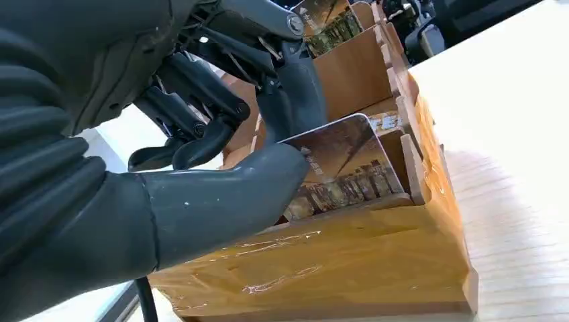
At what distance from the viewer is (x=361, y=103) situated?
0.244 metres

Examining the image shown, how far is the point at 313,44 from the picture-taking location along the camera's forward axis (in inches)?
9.01

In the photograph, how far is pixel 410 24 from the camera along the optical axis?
231.7 cm
